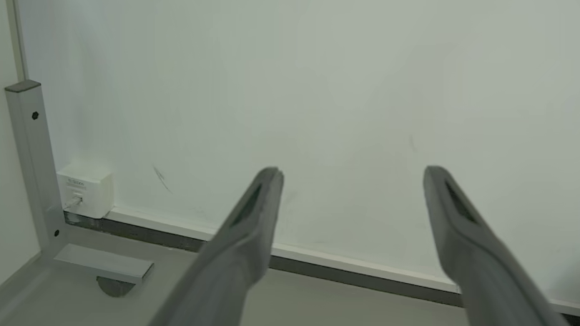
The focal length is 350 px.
Pixel [579, 18] appears at a camera distance of 457 millimetres.
The depth of pixel [114, 247] is 806 millimetres.
The z-distance from the camera to pixel [436, 116] is 576 millimetres.
Depth comparison of pixel [309, 254] and pixel [505, 296]: the farther is pixel [309, 254].
Checking pixel [282, 262] against pixel [353, 7], the farther from the camera turns out to be pixel [282, 262].
The 3D distance between pixel [579, 18] and pixel [353, 7] comes to 350 millimetres.
Taking depth into account, pixel [436, 116] and pixel [114, 247] are 715 millimetres apart.
